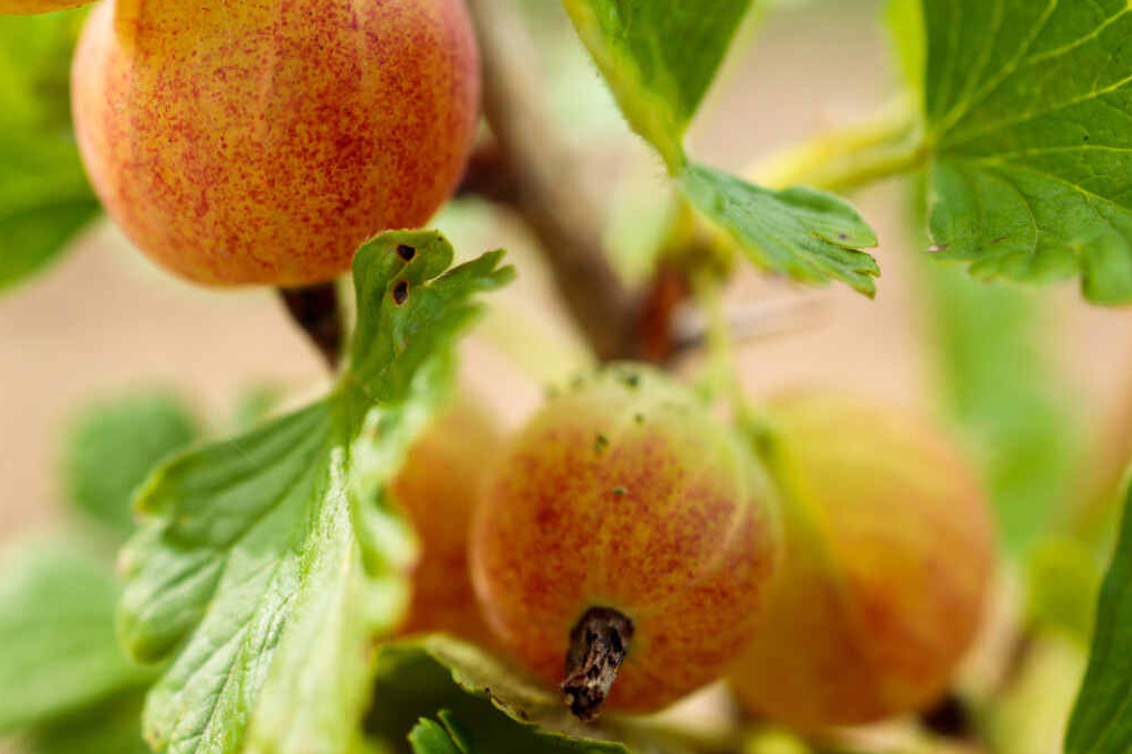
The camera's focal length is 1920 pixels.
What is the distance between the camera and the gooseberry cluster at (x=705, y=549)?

roughly 4.0 in

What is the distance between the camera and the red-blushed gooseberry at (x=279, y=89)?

roughly 3.7 in

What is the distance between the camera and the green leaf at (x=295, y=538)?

roughly 3.8 in

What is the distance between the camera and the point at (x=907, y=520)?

roughly 4.7 in

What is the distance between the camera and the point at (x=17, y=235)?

roughly 5.1 in

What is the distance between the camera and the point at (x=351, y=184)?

roughly 3.8 in

